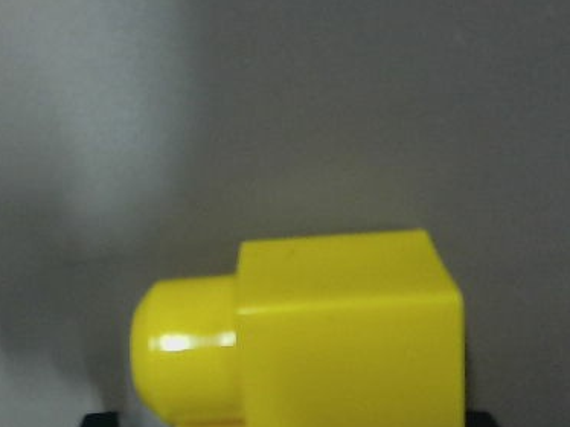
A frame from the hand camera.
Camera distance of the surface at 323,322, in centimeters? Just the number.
11.9
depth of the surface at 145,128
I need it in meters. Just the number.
0.137
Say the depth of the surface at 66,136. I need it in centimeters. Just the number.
13.7
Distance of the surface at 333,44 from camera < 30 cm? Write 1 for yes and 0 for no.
1
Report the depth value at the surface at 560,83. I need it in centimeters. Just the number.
13.6
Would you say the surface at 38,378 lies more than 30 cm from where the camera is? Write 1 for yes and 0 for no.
0
